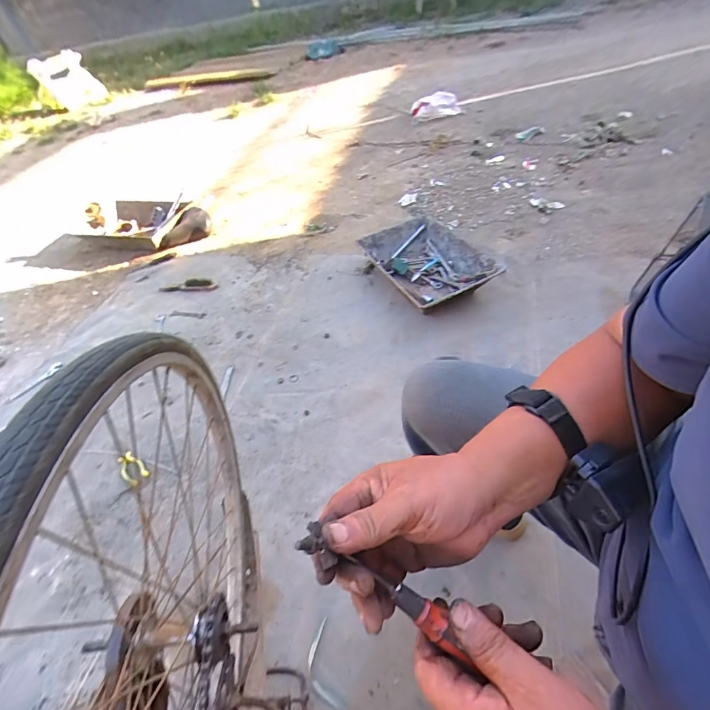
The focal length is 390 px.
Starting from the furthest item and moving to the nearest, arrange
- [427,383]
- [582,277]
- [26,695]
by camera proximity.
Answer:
[582,277] > [26,695] > [427,383]

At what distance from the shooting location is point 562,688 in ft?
0.670

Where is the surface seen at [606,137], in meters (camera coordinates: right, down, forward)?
(1.023, -0.885, 1.586)

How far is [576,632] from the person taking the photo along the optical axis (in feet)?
2.250

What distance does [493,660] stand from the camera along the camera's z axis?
0.224 m

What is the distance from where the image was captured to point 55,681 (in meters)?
0.735

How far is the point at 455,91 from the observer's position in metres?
2.048

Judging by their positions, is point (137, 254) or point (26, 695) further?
point (137, 254)

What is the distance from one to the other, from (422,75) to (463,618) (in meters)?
2.440

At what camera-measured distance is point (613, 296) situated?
1.131 m

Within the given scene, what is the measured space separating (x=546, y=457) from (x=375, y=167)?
2.046m

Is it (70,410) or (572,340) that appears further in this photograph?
(572,340)

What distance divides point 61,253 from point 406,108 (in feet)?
6.240

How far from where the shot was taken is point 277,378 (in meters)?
1.173

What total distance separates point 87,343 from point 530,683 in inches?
64.21

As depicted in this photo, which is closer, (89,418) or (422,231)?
(89,418)

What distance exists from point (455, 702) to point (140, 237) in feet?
6.403

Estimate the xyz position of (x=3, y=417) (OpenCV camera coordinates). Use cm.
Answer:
(-107.8, 19.2, 119.3)

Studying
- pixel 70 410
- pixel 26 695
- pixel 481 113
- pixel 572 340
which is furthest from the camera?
pixel 481 113

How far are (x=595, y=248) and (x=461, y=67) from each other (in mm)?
1366

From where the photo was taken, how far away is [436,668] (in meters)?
0.236

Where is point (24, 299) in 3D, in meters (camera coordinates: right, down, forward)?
(-1.417, -0.237, 1.669)

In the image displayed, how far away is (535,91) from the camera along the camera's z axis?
5.903 feet
